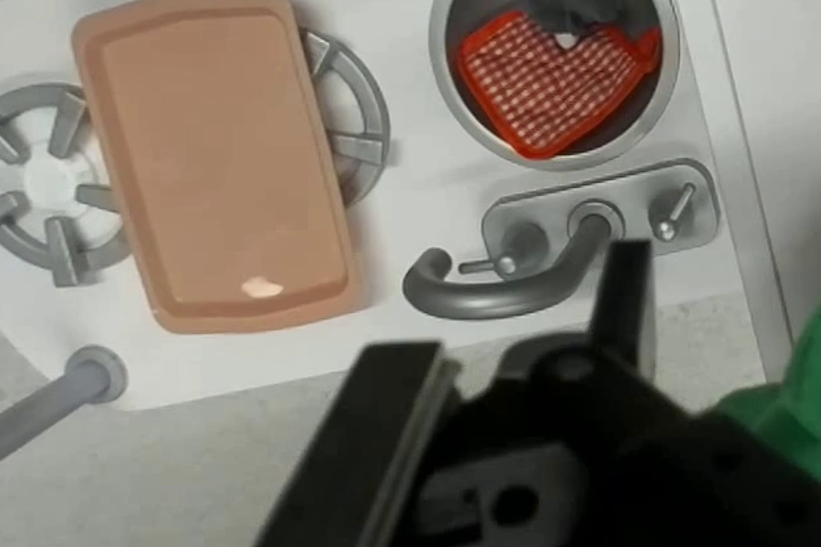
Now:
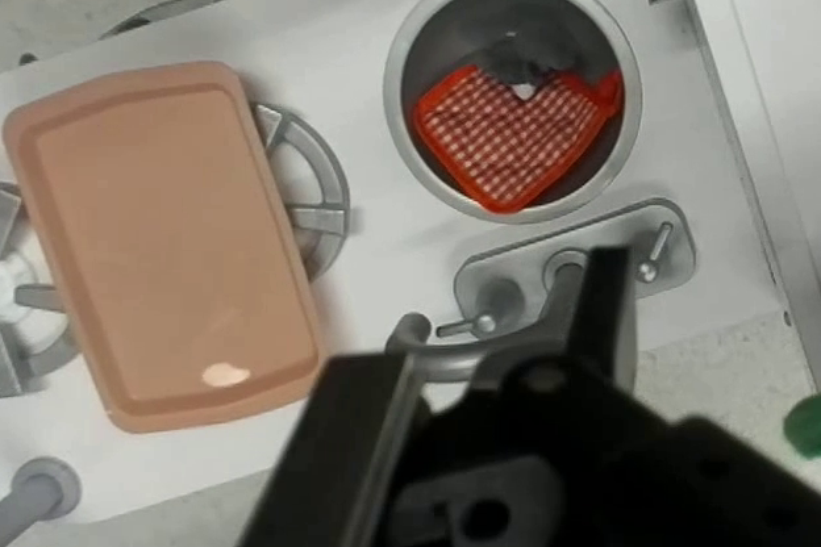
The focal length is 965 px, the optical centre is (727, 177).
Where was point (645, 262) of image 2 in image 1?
[665, 223]
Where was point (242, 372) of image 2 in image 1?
[278, 287]
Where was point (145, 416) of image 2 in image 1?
[187, 318]
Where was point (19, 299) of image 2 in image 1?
[79, 196]
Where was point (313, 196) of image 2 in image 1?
[355, 125]
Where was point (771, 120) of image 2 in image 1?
[743, 117]
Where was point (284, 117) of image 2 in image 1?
[333, 46]
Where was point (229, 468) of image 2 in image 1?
[270, 373]
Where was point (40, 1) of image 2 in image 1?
out of view
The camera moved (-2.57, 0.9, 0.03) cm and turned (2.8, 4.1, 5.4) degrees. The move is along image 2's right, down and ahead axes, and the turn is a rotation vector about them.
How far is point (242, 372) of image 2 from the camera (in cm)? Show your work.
In image 1: (278, 287)
Lens distortion: small
Corrected for the turn = (278, 287) rotated by (-2.8, -4.1, -5.4) degrees = (202, 387)
Shift in x = 202 - 242 = -40 px
Pixels from centre = 202 - 727 = -525 px
Depth = (focal length * move right - pixels from centre * move ahead) / shift = (965 * (-2.57) - (-525) * 0.03) / (-40) = (-2480.05 - (-15.75)) / (-40) = -2464.3 / (-40) = 61.6 cm
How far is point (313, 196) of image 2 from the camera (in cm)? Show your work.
In image 1: (355, 125)
Lens distortion: small
Corrected for the turn = (355, 125) rotated by (-2.8, -4.1, -5.4) degrees = (272, 211)
Shift in x = 272 - 313 = -41 px
Pixels from centre = 272 - 727 = -455 px
Depth = (focal length * move right - pixels from centre * move ahead) / shift = (965 * (-2.57) - (-455) * 0.03) / (-41) = (-2480.05 - (-13.65)) / (-41) = -2466.4 / (-41) = 60.2 cm
